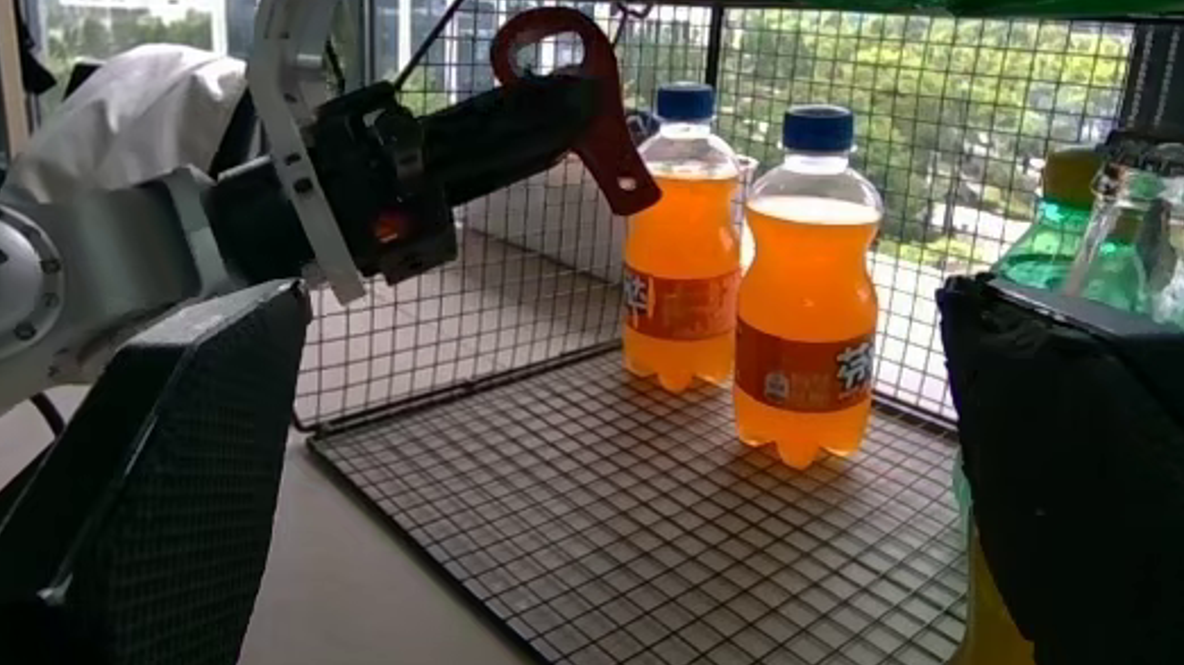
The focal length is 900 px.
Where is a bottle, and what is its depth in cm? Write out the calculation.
Pixel: (813, 214)
Edge pixels: (796, 466), (823, 106)
Size in the image = √((823 - 796)² + (466 - 106)²) = 361 px
Actual size ≈ 14.8 cm
Distance from the camera = focal length × actual size / size in the image = 900 × 14.8 / 361 = 36.9 cm
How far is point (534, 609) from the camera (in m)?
0.29
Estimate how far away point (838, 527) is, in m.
0.34
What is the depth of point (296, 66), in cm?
28.2
